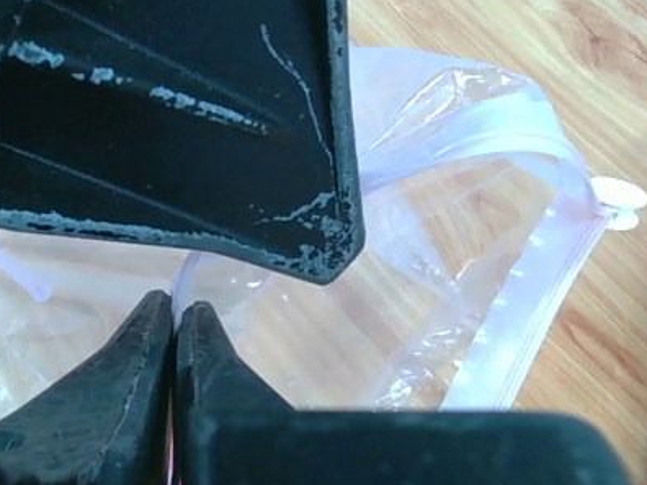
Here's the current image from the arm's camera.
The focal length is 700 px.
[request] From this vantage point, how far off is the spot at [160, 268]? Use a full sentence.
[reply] The depth of the spot at [160, 268] is 36.0 centimetres.
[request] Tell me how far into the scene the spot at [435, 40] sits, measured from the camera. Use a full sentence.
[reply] The depth of the spot at [435, 40] is 49.9 centimetres.
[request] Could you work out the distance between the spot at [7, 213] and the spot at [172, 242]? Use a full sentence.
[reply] Measured in 3D, the distance from the spot at [7, 213] to the spot at [172, 242] is 2.8 centimetres.
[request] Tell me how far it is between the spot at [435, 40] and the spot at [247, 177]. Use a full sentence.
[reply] A straight line from the spot at [435, 40] to the spot at [247, 177] would be 41.9 centimetres long.
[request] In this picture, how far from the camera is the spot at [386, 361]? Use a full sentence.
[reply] Judging by eye, the spot at [386, 361] is 35.7 centimetres from the camera.
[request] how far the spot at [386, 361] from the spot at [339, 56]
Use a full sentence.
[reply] As the crow flies, the spot at [386, 361] to the spot at [339, 56] is 27.1 centimetres.
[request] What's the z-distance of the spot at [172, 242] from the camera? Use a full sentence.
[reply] The estimated depth of the spot at [172, 242] from the camera is 11.0 centimetres.
